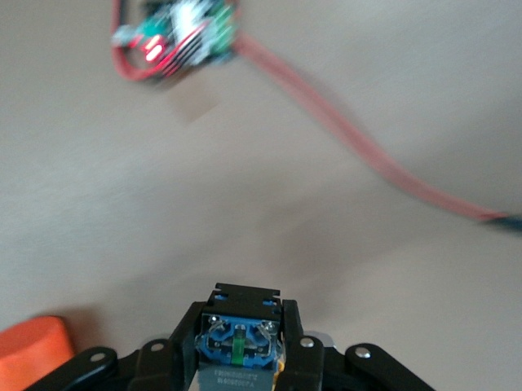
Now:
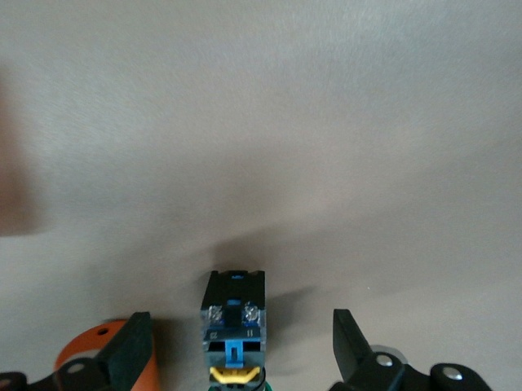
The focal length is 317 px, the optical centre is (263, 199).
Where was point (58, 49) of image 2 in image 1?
[122, 293]
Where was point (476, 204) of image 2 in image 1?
[414, 354]
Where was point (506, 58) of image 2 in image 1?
[410, 266]
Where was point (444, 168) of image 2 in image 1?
[384, 334]
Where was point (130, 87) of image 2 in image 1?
[166, 309]
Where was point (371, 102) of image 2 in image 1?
[323, 301]
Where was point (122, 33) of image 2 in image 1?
[159, 281]
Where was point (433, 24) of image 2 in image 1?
[355, 253]
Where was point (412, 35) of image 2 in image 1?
[342, 261]
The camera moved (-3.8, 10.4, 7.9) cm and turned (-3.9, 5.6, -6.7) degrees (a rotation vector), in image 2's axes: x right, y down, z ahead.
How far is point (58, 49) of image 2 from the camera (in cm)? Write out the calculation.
Match in image 1: (122, 293)
Lens distortion: small
Without the rotation = (122, 293) rotated by (3.9, -5.6, 6.7) degrees = (77, 255)
Shift in y = 255 - 49 = 206 px
Pixels from centre = 255 - 199 = 56 px
Depth = (focal length × move down - pixels from centre × move ahead) / shift = (317 × 10.4 - 56 × 7.9) / 206 = (3296.8 - 442.4) / 206 = 2854.4 / 206 = 13.9 cm
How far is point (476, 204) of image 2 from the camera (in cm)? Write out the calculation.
Match in image 1: (414, 354)
Lens distortion: small
Without the rotation = (414, 354) rotated by (3.9, -5.6, 6.7) degrees = (357, 337)
Shift in y = 337 - 204 = 133 px
Pixels from centre = 337 - 199 = 138 px
Depth = (focal length × move down - pixels from centre × move ahead) / shift = (317 × 10.4 - 138 × 7.9) / 133 = (3296.8 - 1090.2) / 133 = 2206.6 / 133 = 16.6 cm
